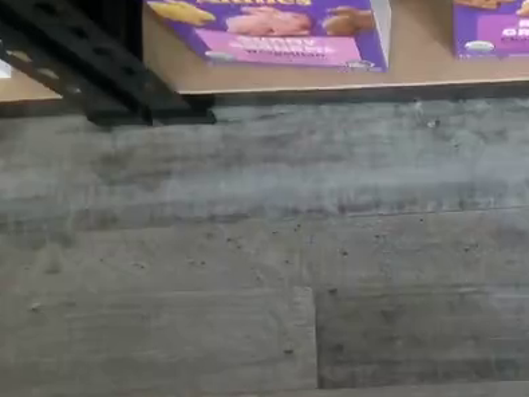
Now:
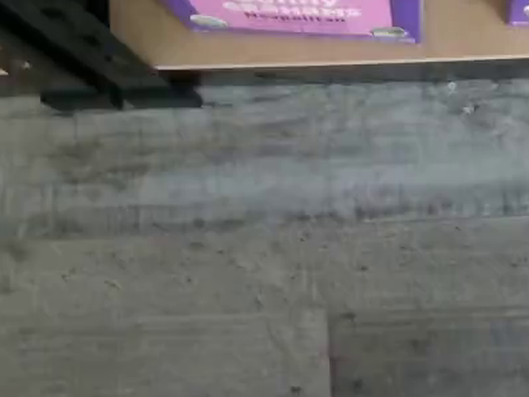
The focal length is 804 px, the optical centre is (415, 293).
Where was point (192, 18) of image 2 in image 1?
[206, 53]
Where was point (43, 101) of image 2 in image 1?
[89, 119]
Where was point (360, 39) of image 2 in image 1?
[338, 69]
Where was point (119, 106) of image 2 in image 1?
[150, 123]
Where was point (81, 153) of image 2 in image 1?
[117, 160]
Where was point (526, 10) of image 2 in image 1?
[467, 46]
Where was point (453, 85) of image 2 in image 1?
[419, 104]
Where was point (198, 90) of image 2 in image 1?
[213, 110]
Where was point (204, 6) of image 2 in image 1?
[215, 45]
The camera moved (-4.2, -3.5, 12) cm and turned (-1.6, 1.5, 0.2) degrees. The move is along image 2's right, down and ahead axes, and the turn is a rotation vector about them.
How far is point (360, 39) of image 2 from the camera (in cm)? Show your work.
Match in image 1: (338, 69)
Lens distortion: small
With the camera's turn undone = (338, 69) rotated by (1.6, -1.5, -0.2) degrees = (315, 44)
Parallax in x = 315 - 360 = -45 px
Pixels from centre = 315 - 415 = -100 px
Depth = (focal length * move right - pixels from centre * move ahead) / parallax = (804 * (-4.2) - (-100) * 12) / (-45) = (-3376.8 - (-1200)) / (-45) = -2176.8 / (-45) = 48.4 cm
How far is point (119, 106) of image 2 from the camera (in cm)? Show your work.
Match in image 1: (150, 123)
Lens distortion: small
With the camera's turn undone = (150, 123) rotated by (1.6, -1.5, -0.2) degrees = (124, 99)
Parallax in y = 99 - 106 = -7 px, too small to triangulate
Depth by eye: about 55.5 cm
